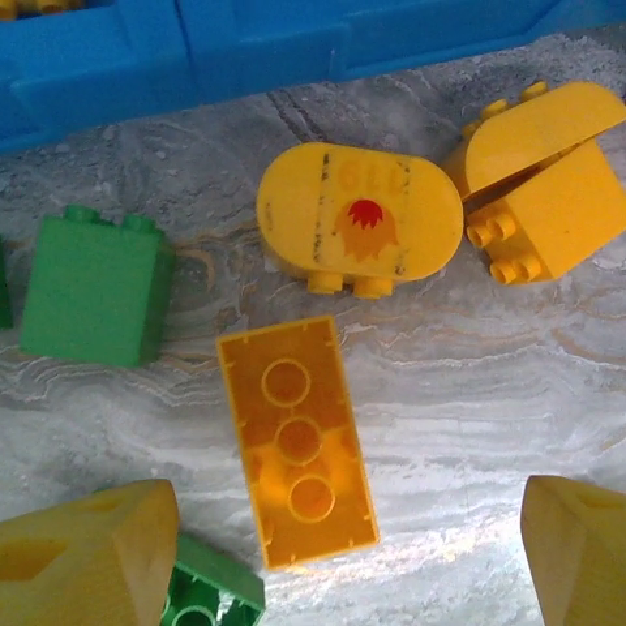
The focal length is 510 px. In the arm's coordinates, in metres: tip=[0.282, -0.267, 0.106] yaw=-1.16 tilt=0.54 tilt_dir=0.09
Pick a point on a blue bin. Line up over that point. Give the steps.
Blue bin: at (1, 85)
Going straight down, the gripper lands at: (315, 455)
Error right in the picture ≈ -0.075 m
Error up in the picture ≈ 0.091 m
Picture right, in the arm's axes = (cos(yaw), sin(yaw)) = (cos(-1.16), sin(-1.16)) = (0.399, -0.917)
Picture up, in the arm's axes = (-sin(yaw), cos(yaw)) = (0.917, 0.399)
Move = error right × picture right + error up × picture up = -0.075 × (0.399, -0.917) + 0.091 × (0.917, 0.399) = (0.054, 0.105) m
New position = tip + move = (0.282, -0.267) + (0.054, 0.105) = (0.336, -0.162) m
Distance to move = √(0.054² + 0.105²) = 0.118 m
Lined up before moving (within 0.02 m)? 0.118 ≥ 0.02, so no
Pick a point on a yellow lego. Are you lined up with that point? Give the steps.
Yellow lego: at (283, 371)
Going straight down, the gripper lands at: (315, 455)
Error right in the picture ≈ -0.008 m
Error up in the picture ≈ 0.023 m
Picture right, in the arm's axes = (cos(yaw), sin(yaw)) = (cos(-1.16), sin(-1.16)) = (0.399, -0.917)
Picture up, in the arm's axes = (-sin(yaw), cos(yaw)) = (0.917, 0.399)
Move = error right × picture right + error up × picture up = -0.008 × (0.399, -0.917) + 0.023 × (0.917, 0.399) = (0.018, 0.017) m
New position = tip + move = (0.282, -0.267) + (0.018, 0.017) = (0.300, -0.250) m
Distance to move = √(0.018² + 0.017²) = 0.025 m
Lined up (within 0.02 m)? 0.025 ≥ 0.02, so no
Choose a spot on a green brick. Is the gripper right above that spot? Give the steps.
Green brick: at (101, 283)
Going straight down, the gripper lands at: (315, 455)
Error right in the picture ≈ -0.058 m
Error up in the picture ≈ 0.047 m
Picture right, in the arm's axes = (cos(yaw), sin(yaw)) = (cos(-1.16), sin(-1.16)) = (0.399, -0.917)
Picture up, in the arm's axes = (-sin(yaw), cos(yaw)) = (0.917, 0.399)
Move = error right × picture right + error up × picture up = -0.058 × (0.399, -0.917) + 0.047 × (0.917, 0.399) = (0.020, 0.072) m
New position = tip + move = (0.282, -0.267) + (0.020, 0.072) = (0.302, -0.195) m
Distance to move = √(0.020² + 0.072²) = 0.075 m
Lined up (within 0.02 m)? 0.075 ≥ 0.02, so no
